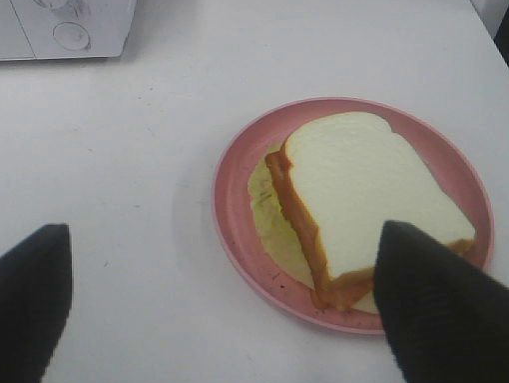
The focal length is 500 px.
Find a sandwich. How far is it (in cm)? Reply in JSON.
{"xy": [346, 175], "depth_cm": 37.5}
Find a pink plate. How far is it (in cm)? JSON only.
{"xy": [457, 178], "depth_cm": 40.6}
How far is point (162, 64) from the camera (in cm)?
54.4
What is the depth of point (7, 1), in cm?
48.0
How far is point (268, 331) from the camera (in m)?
0.35
